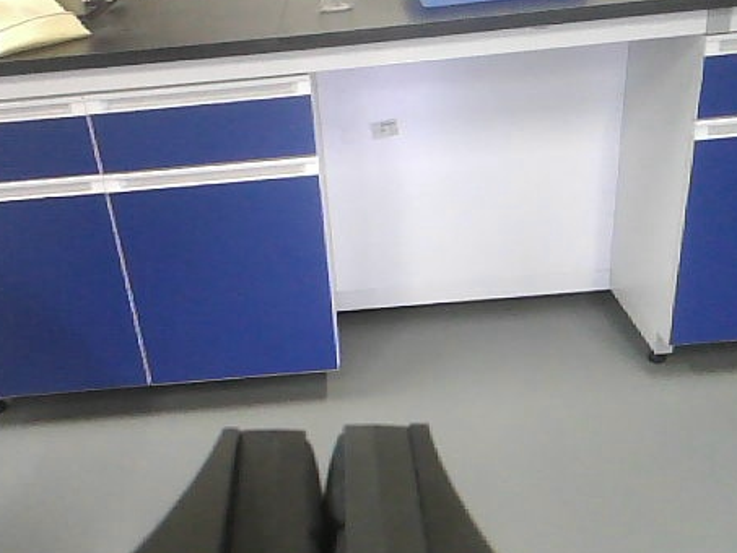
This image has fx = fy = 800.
The range from the camera to pixel (715, 340) is 1.61 m.
The camera is separated from pixel (166, 293) by 1.52 m.
The depth at pixel (552, 449) is 1.48 m.
The camera is separated from pixel (679, 304) by 1.58 m.
Between pixel (552, 449) and pixel (562, 470), the distance is 0.06 m.
The actual distance between pixel (715, 340) and pixel (212, 516) is close to 1.67 m.
Between pixel (212, 516) and pixel (562, 470), the lens is nearest to pixel (212, 516).
Pixel (262, 267) has a depth from the camera of 1.51 m.
